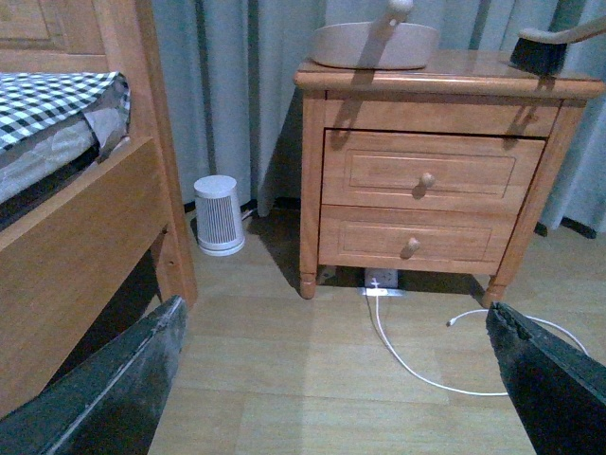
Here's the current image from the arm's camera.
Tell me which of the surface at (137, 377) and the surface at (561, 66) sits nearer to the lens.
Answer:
The surface at (137, 377)
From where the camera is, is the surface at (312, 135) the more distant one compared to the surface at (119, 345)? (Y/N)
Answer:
Y
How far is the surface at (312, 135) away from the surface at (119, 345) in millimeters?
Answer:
About 631 mm
